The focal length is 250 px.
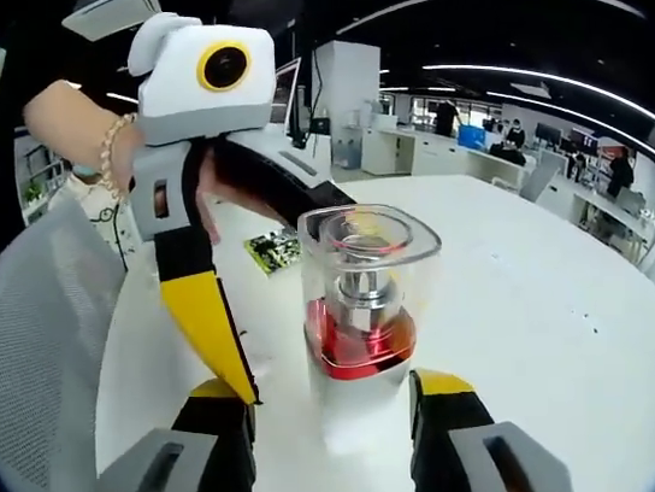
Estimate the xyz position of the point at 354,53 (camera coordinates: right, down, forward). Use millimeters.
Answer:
(478, -3602, 3739)

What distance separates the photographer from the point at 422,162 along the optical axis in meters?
2.734

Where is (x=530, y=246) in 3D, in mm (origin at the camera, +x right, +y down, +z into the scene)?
(428, -7, 413)

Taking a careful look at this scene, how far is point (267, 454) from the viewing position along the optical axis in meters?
0.137

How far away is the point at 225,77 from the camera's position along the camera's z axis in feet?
0.324

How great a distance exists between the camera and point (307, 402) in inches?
7.06

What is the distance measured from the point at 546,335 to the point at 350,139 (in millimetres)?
4394

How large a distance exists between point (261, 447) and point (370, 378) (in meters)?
0.134

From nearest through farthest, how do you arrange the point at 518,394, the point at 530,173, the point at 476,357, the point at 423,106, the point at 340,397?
the point at 340,397, the point at 518,394, the point at 476,357, the point at 530,173, the point at 423,106

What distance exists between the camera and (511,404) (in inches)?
5.97

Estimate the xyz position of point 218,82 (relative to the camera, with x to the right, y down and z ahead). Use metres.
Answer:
(-0.053, -0.081, 0.098)

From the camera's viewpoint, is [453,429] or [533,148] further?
[533,148]

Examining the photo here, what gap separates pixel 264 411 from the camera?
170 mm

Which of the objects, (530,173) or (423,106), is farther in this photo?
(423,106)

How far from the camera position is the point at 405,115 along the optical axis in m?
5.087

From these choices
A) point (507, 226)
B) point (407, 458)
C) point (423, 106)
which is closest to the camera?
point (407, 458)

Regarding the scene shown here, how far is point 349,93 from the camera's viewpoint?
399.6 centimetres

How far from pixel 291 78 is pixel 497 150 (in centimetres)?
235.6

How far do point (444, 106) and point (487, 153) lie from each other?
2.544 meters

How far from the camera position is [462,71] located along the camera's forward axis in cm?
376.9

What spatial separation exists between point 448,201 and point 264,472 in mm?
678

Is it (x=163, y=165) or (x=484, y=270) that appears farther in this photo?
(x=484, y=270)

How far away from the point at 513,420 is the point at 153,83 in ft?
1.106
